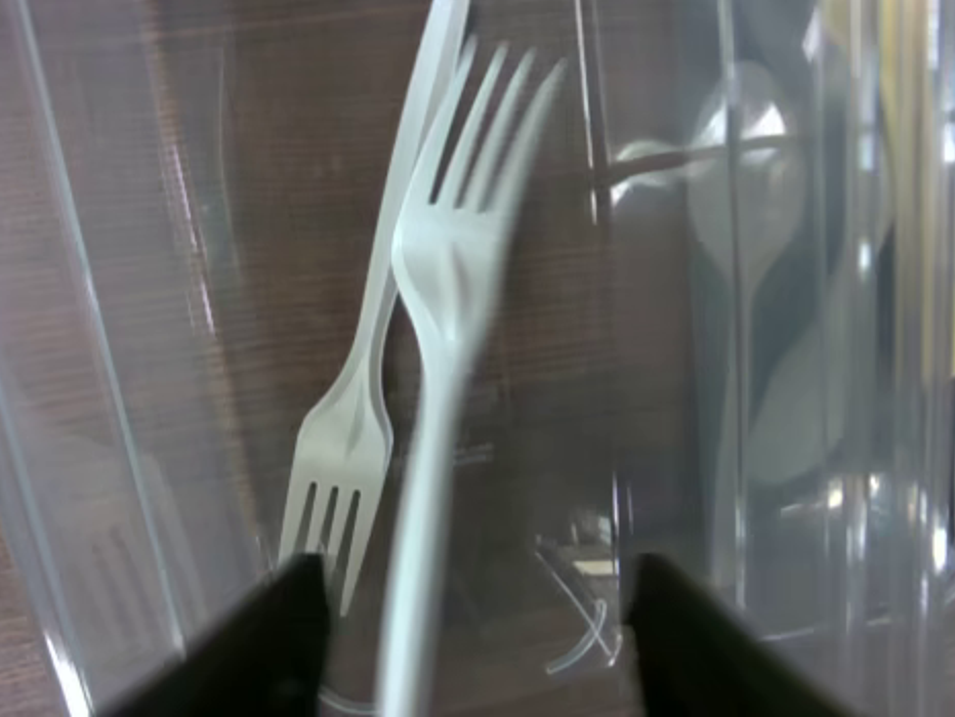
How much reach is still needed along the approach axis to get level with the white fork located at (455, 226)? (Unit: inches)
Close to 4.6 inches.
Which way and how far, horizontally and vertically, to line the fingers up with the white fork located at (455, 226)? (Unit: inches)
Adjust 0.3 inches left and 0.8 inches up.
